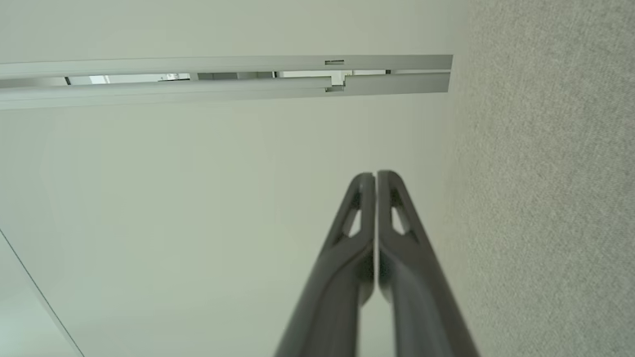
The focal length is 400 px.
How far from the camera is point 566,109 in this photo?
0.642ft

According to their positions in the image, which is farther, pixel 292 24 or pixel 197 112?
pixel 197 112

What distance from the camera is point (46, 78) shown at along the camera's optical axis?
78.0 cm

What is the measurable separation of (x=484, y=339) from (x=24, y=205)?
101.7cm

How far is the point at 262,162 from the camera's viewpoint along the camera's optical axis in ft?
2.876

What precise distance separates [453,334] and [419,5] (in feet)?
2.327

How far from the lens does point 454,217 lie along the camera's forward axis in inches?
15.40

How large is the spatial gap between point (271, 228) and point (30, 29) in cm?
60.6

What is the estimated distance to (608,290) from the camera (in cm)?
17.4

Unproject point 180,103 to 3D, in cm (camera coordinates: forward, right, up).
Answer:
(79.9, -26.3, 14.7)

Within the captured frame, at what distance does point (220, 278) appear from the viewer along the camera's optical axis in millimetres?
1094

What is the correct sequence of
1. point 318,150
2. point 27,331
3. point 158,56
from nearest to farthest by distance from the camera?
point 158,56, point 318,150, point 27,331

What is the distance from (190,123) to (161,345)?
0.781m

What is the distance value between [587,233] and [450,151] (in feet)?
0.724

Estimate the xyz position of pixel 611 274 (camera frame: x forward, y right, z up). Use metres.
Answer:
(0.171, 0.134, -0.045)

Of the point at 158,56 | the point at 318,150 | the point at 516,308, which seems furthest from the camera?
the point at 318,150

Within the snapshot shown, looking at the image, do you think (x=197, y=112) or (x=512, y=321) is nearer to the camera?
(x=512, y=321)

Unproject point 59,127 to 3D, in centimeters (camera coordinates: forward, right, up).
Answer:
(83.9, -50.9, 10.2)

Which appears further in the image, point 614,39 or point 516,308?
point 516,308

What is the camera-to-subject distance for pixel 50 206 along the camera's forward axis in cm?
95.9

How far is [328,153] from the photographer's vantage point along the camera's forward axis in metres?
0.859

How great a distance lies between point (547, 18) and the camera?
20.9 centimetres

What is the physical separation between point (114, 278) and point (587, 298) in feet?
3.721
